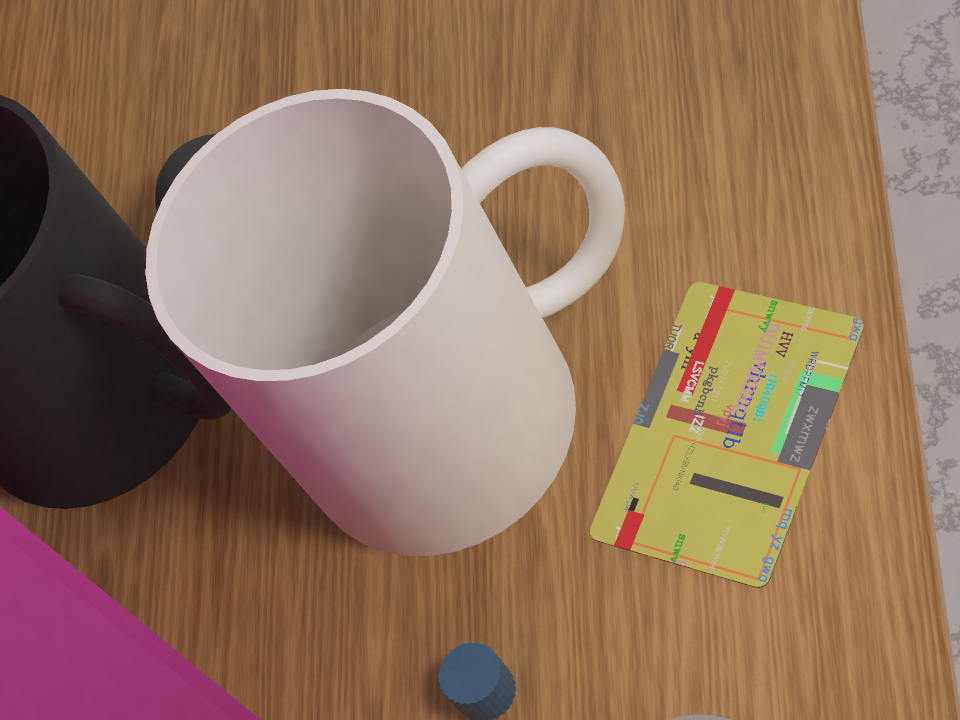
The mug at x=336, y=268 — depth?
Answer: About 59.5 cm.
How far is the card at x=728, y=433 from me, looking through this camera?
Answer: About 57.6 cm.
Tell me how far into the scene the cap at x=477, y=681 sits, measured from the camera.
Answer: About 54.7 cm.
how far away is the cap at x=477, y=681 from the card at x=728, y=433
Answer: About 10.1 cm.
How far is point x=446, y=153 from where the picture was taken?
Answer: About 50.9 cm.
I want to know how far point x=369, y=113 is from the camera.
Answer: About 53.0 cm.
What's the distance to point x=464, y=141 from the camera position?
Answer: About 65.2 cm.
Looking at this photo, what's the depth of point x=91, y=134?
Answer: About 70.0 cm.
